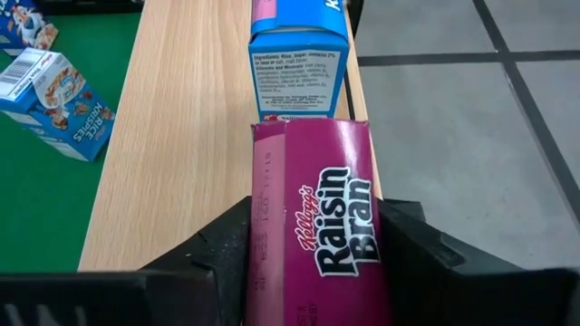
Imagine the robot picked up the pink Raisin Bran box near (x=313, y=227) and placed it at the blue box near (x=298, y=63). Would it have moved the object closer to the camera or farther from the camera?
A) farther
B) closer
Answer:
A
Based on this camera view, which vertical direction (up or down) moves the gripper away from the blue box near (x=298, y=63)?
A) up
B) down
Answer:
B
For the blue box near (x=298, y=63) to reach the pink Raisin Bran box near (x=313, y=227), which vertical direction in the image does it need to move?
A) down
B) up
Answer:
A
